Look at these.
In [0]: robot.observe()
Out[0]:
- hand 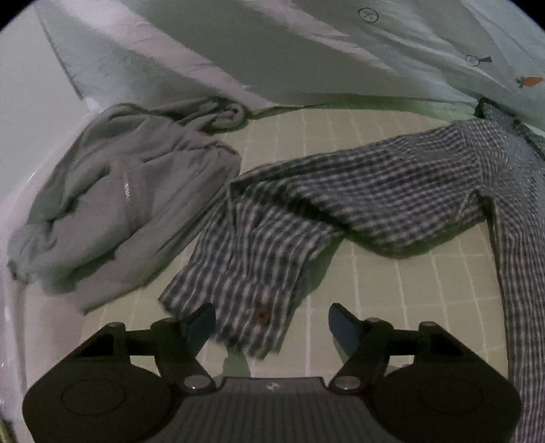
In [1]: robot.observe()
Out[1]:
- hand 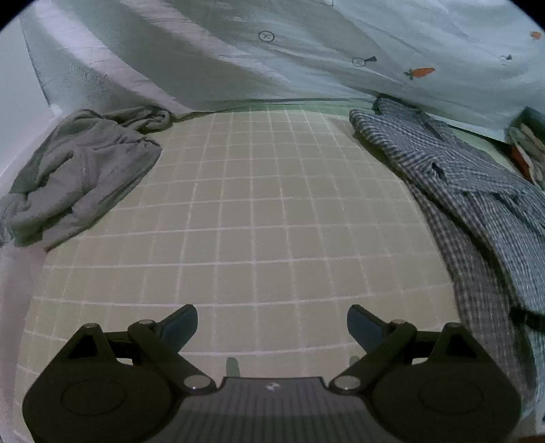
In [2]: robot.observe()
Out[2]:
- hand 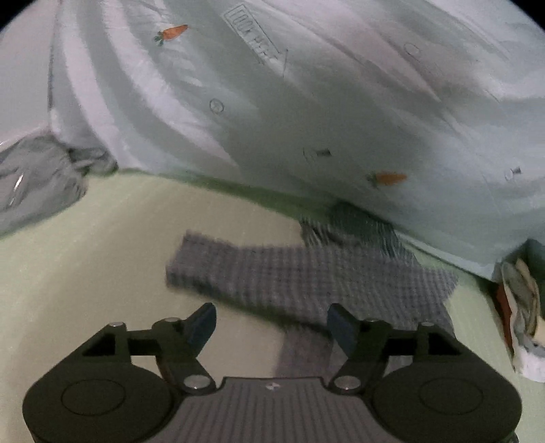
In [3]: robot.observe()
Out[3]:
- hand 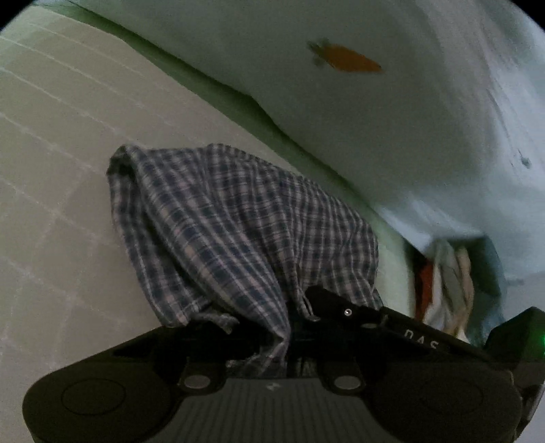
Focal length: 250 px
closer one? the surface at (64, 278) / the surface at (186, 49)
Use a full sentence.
Comparing how far the surface at (64, 278) and the surface at (186, 49) are from the camera, the nearer is the surface at (64, 278).
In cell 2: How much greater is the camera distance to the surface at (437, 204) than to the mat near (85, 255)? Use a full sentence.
From the viewpoint, the surface at (437, 204) is farther than the mat near (85, 255) by approximately 143 millimeters.
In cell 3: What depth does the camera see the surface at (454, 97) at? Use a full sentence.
The camera sees the surface at (454, 97) at a depth of 218 millimeters.
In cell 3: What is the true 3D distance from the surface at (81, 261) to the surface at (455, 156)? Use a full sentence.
Measured point to point, the surface at (81, 261) and the surface at (455, 156) are 438 millimeters apart.
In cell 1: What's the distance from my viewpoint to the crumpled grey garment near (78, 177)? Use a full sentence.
The scene depth at the crumpled grey garment near (78, 177) is 276 millimeters.
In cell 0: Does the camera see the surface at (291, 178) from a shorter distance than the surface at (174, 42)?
yes
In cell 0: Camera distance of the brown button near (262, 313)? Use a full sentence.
The distance between the camera and the brown button near (262, 313) comes out to 182 millimeters.
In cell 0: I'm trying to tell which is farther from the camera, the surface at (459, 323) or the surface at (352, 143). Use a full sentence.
Of the pair the surface at (459, 323) and the surface at (352, 143), the one farther out is the surface at (352, 143).
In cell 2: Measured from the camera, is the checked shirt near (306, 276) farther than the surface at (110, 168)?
no
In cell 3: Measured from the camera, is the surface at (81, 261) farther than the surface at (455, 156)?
no
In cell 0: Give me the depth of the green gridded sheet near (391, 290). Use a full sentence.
The distance from the camera to the green gridded sheet near (391, 290) is 194 millimeters.
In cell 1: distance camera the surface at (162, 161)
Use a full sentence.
The camera is separated from the surface at (162, 161) by 366 millimeters.
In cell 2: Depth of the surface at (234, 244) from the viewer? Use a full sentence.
The surface at (234, 244) sits 383 millimeters from the camera.
